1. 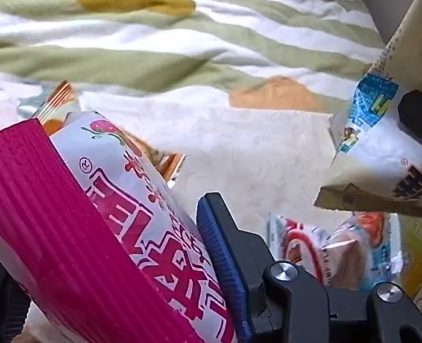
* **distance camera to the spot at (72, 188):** 7.0 cm
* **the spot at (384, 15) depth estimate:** 117.1 cm
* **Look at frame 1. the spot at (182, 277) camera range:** 8.2 cm
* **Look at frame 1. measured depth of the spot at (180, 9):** 66.8 cm
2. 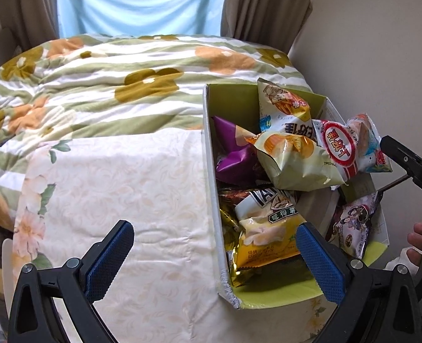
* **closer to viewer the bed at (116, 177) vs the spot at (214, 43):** the bed at (116, 177)
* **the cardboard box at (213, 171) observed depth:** 20.6 cm
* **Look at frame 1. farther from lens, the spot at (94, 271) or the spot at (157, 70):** the spot at (157, 70)
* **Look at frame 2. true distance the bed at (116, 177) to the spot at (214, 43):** 98.3 cm
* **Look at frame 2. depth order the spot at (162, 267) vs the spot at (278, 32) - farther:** the spot at (278, 32)
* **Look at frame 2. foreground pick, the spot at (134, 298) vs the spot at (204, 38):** the spot at (134, 298)
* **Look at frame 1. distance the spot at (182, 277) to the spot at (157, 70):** 53.1 cm
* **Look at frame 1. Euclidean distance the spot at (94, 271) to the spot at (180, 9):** 68.6 cm
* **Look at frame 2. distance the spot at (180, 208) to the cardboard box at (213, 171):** 12.8 cm
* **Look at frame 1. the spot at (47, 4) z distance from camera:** 54.5 cm
